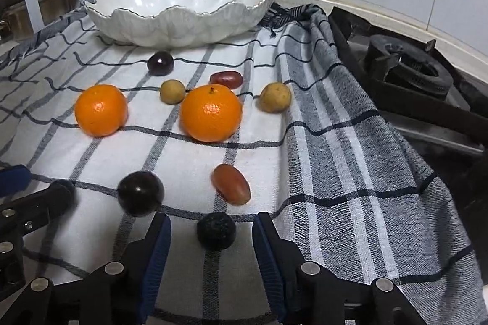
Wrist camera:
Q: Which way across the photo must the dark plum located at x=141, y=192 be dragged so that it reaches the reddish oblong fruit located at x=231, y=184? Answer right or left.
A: right
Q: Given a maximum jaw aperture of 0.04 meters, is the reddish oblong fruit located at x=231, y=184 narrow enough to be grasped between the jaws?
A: yes
